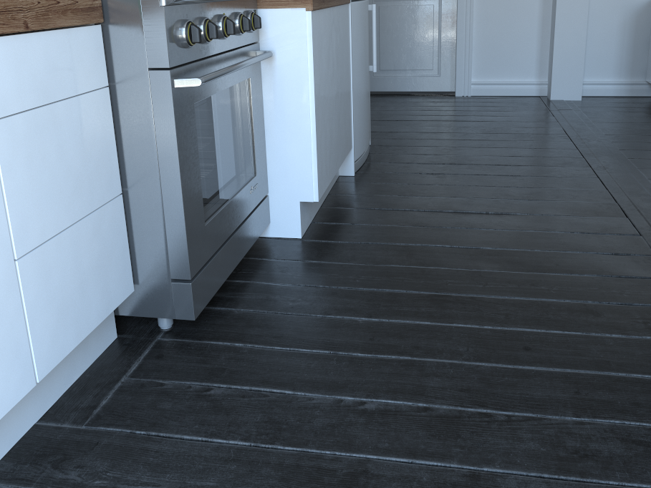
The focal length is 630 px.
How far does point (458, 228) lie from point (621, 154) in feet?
4.59

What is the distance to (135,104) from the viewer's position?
4.84 feet

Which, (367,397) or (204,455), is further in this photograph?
(367,397)

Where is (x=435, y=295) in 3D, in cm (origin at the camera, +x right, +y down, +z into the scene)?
(32, 15, 188)

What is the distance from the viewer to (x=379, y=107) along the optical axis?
458cm

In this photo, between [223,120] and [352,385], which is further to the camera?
[223,120]

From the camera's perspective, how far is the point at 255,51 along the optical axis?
2018 millimetres

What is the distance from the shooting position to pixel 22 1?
1.13 metres

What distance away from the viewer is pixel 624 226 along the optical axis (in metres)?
2.31

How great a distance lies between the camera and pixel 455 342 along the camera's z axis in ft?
5.40

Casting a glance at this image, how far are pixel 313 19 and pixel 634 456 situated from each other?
1.51 m

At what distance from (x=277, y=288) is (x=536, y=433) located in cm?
89

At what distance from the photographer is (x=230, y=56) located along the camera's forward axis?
70.7 inches

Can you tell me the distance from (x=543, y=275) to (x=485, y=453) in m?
0.83

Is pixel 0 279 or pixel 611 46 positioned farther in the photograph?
pixel 611 46

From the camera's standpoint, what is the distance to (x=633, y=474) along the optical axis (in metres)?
1.22

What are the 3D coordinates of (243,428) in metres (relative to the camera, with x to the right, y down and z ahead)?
(-0.17, 0.38, 1.38)

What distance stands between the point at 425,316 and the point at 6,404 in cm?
103

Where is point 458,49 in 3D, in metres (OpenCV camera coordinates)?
(1.04, -1.51, 4.77)

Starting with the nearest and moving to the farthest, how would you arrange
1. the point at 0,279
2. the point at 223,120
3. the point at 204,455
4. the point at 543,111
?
the point at 0,279, the point at 204,455, the point at 223,120, the point at 543,111

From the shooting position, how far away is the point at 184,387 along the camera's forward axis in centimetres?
152

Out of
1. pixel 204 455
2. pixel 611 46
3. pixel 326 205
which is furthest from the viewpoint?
pixel 611 46

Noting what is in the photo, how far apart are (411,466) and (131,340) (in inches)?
32.7
